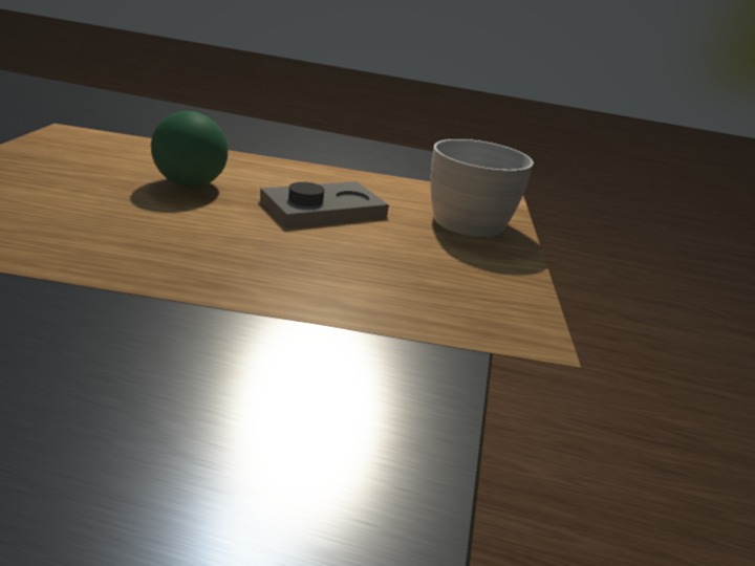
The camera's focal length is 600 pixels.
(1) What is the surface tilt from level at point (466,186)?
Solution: about 86 degrees
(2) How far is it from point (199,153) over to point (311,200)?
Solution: about 4.1 inches
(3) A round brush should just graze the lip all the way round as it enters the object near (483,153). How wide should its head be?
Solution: about 3.3 inches
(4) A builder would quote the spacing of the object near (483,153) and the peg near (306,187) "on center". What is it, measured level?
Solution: about 6.0 inches
